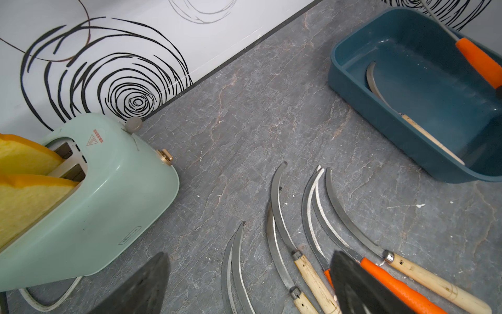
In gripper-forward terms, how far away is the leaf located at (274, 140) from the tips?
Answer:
Leaf not found.
